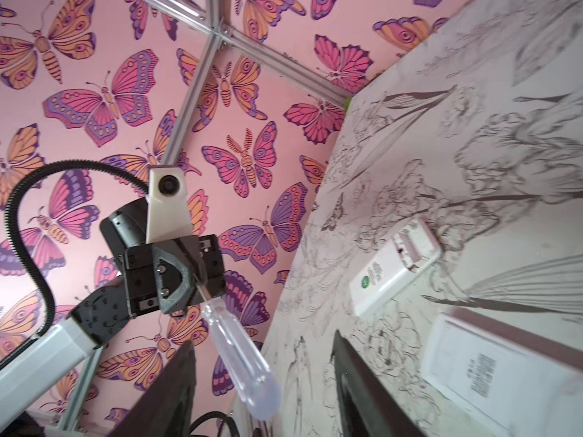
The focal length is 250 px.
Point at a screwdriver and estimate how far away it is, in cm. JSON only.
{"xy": [256, 384], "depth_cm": 10.9}
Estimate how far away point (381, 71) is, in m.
0.572
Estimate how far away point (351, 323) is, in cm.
34.2
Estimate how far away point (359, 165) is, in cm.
47.7
